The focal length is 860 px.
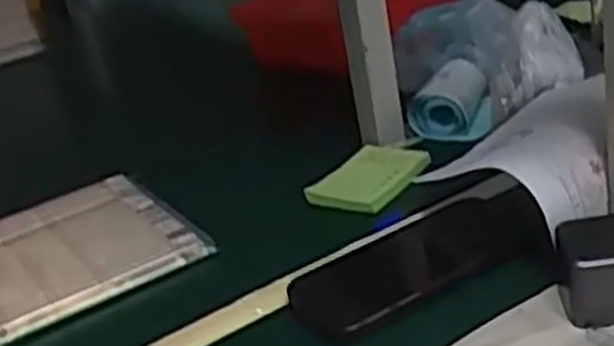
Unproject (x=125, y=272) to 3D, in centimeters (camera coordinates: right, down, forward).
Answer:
(-13.5, 7.6, 67.9)

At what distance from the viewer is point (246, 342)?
572mm

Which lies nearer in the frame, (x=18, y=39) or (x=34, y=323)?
(x=34, y=323)

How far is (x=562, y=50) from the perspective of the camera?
0.757 meters

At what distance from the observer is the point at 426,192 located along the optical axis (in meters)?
0.658

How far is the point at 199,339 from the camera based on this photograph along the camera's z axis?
59.1cm

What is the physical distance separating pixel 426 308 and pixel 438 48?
0.385 meters

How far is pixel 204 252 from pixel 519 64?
0.313 meters

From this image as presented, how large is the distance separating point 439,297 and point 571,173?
0.120 meters

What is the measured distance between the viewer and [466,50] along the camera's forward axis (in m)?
0.865

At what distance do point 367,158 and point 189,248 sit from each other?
0.599 ft

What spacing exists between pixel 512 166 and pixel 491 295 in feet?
0.284

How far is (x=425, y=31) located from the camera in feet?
2.931

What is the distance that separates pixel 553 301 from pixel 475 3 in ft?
1.349

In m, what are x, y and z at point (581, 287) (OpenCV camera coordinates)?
(0.162, 0.067, 0.490)

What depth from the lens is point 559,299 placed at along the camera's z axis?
54.3cm

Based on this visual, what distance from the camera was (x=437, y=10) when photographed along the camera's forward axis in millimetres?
854

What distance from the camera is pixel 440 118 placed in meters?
0.803

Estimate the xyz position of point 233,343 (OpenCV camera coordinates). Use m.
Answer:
(-0.047, 0.112, 0.573)
